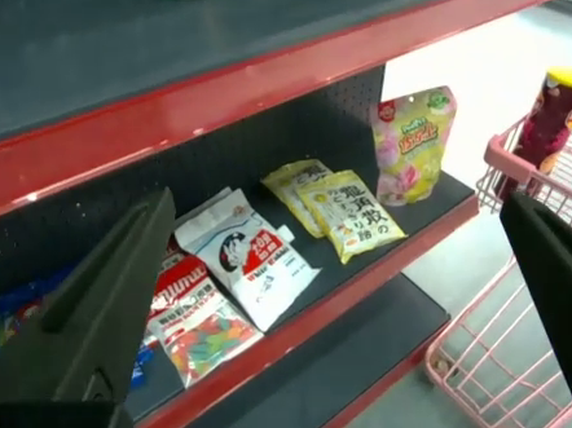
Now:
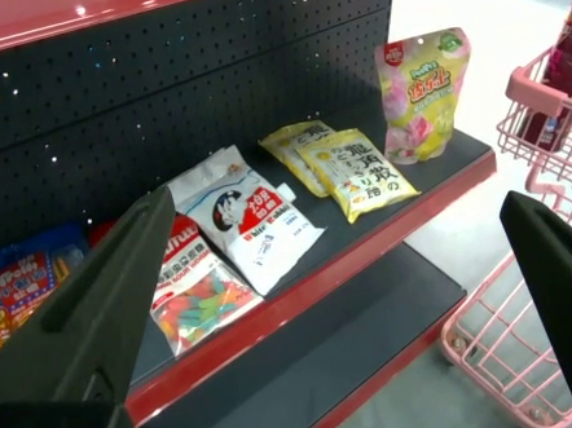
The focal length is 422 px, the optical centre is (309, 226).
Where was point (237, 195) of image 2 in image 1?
[241, 237]
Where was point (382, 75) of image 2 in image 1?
[375, 130]
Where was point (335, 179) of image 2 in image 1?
[331, 221]
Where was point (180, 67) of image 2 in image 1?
hidden
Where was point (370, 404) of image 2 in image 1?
[358, 420]
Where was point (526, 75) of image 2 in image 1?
[501, 143]
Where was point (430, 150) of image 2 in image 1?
[418, 194]
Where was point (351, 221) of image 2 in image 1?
[344, 262]
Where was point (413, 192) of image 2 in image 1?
[401, 234]
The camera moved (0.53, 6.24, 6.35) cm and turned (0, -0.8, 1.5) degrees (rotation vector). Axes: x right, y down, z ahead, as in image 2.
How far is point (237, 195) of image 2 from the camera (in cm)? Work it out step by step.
Match in image 1: (241, 237)
Lens distortion: small
With the camera's turn undone = (241, 237) rotated by (0, 0.8, -1.5) degrees = (247, 239)
Shift in y = 239 − 195 = 44 px
Pixels from centre = 239 − 226 = 13 px
Depth = (focal length × move down − pixels from centre × move ahead) ÷ shift = (422 × 6.24 − 13 × 6.35) ÷ 44 = (2633.28 − 82.55) ÷ 44 = 2550.73 ÷ 44 = 58.0 cm
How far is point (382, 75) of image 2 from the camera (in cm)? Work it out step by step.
Match in image 1: (375, 130)
Lens distortion: small
With the camera's turn undone = (375, 130) rotated by (0, 0.8, -1.5) degrees = (379, 128)
Shift in y = 128 − 75 = 53 px
Pixels from centre = 128 − 226 = -98 px
Depth = (focal length × move down − pixels from centre × move ahead) ÷ shift = (422 × 6.24 − (-98) × 6.35) ÷ 53 = (2633.28 − (-622.3)) ÷ 53 = 3255.58 ÷ 53 = 61.4 cm
